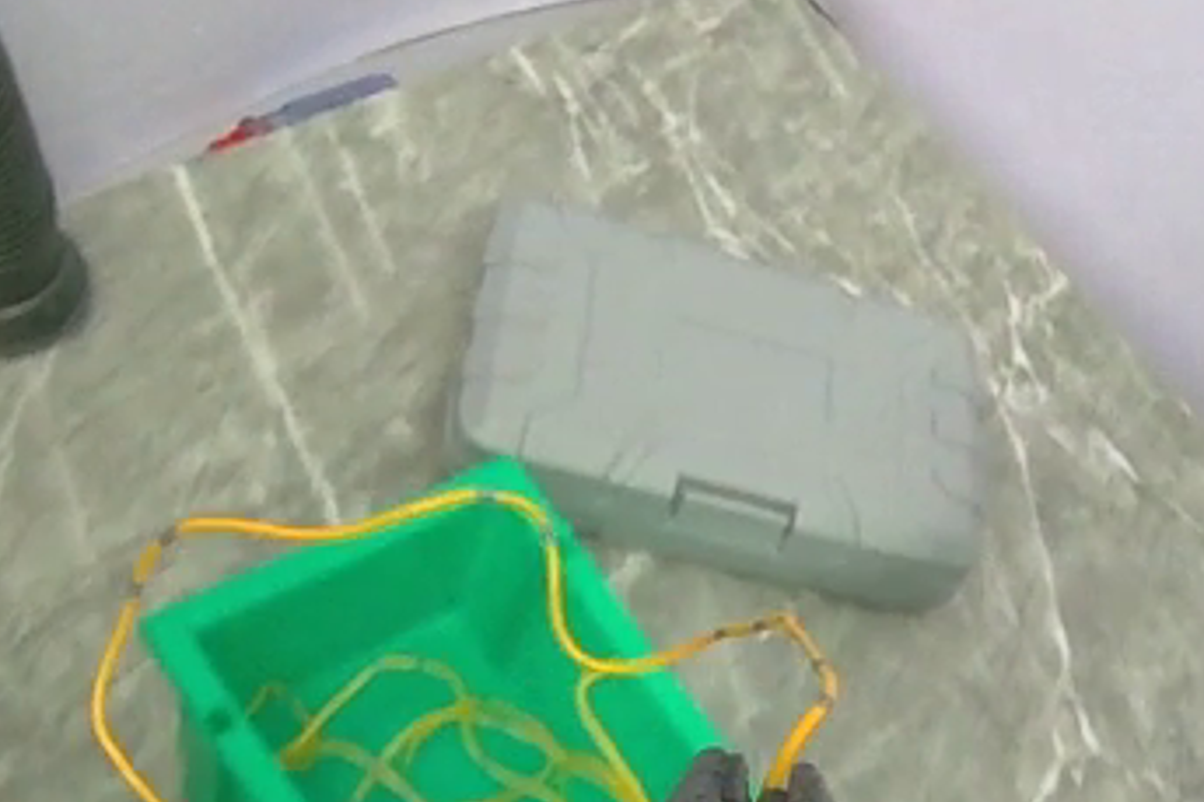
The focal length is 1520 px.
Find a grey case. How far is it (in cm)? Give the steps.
Location: (736, 411)
Edges: (472, 340), (984, 483)
Span in the image = √((984 - 472)² + (483 - 340)²) = 532 px
True span ≈ 19.4 cm
Distance from the camera = focal length · true span / span in the image = 1520 · 19.4 / 532 = 55.4 cm
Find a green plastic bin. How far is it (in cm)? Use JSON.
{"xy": [425, 586], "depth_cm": 47.6}
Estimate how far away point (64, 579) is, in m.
0.468
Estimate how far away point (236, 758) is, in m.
0.386
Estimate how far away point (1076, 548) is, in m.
0.643
